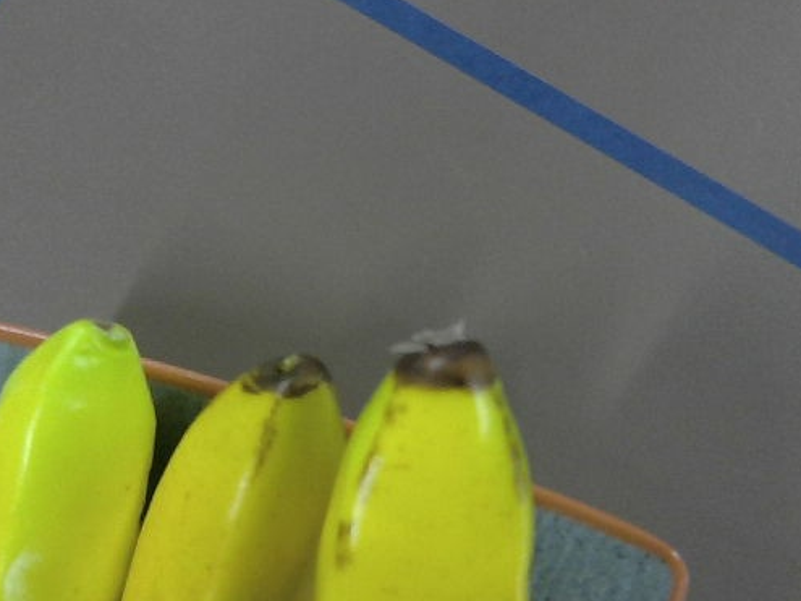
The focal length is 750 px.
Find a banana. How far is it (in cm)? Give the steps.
Pixel: (428, 537)
Edge pixels: (329, 511), (532, 525)
Apparent span = √((532 − 329)² + (525 − 511)²) = 203 px
Real span ≈ 3.0 cm
Distance = focal length × real span ÷ apparent span = 750 × 3.0 ÷ 203 = 11.1 cm
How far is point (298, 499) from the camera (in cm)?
14.3
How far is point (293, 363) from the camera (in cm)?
15.0
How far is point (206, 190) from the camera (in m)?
0.233
